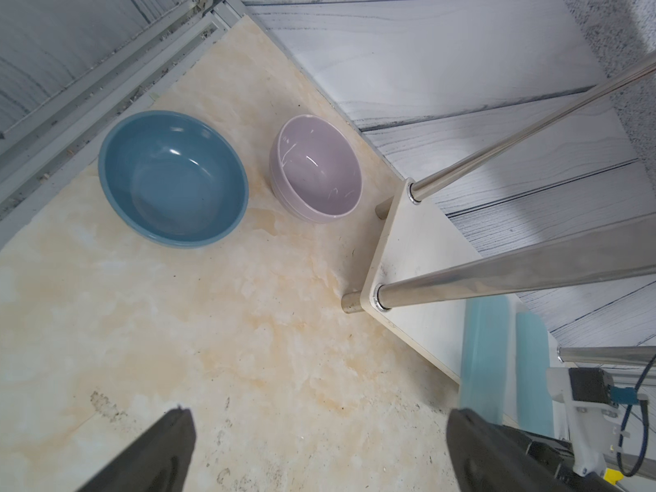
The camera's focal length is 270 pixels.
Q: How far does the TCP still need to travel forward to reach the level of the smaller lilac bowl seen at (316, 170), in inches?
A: About 11.7 in.
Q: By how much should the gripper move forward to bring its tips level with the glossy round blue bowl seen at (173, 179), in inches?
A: About 8.2 in.
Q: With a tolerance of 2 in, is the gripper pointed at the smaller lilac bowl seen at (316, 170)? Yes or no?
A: Yes.
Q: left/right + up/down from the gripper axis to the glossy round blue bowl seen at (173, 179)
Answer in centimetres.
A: Left by 13.5 cm; up by 3.3 cm.
